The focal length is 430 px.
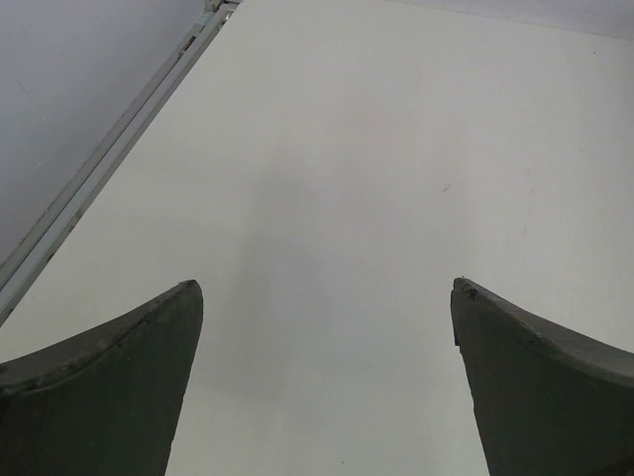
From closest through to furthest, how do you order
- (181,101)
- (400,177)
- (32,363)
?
1. (32,363)
2. (400,177)
3. (181,101)

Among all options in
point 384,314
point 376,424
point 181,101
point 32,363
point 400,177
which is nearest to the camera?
point 32,363

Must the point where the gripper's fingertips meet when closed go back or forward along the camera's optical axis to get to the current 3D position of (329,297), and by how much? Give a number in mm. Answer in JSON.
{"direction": "forward", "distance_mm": 111}

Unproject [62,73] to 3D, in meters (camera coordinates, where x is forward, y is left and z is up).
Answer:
(0.333, 0.196, 0.127)

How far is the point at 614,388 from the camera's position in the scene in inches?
2.52

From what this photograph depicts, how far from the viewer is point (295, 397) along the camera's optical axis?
0.228 metres

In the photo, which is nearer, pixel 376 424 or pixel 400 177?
pixel 376 424

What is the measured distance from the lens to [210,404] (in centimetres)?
22.6

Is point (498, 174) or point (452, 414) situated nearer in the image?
point (452, 414)

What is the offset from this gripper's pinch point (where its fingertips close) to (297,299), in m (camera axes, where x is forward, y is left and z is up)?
(0.110, 0.015, -0.019)

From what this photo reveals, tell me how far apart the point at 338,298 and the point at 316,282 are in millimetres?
18

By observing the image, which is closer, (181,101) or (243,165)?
(243,165)

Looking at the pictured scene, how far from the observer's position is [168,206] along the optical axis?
0.300m

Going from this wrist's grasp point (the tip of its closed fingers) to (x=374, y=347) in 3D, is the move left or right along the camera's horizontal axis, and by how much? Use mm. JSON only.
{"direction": "right", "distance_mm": 30}

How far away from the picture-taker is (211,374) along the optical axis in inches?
9.24

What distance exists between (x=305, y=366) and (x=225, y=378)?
1.74 inches

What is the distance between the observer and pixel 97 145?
1.249ft

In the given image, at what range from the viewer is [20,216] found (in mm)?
320

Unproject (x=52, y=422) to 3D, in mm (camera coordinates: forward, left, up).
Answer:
(69, 42, -30)

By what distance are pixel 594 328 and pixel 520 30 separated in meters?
0.324

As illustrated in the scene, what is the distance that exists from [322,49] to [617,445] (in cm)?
40.5

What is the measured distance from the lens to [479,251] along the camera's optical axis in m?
0.278

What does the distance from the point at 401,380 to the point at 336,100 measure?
0.778 feet

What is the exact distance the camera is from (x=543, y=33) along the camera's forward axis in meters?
0.423

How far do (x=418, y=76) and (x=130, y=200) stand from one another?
26.5cm

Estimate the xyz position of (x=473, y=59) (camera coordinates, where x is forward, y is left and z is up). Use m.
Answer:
(0.397, -0.148, 0.169)

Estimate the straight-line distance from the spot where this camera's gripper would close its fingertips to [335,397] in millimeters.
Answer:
103
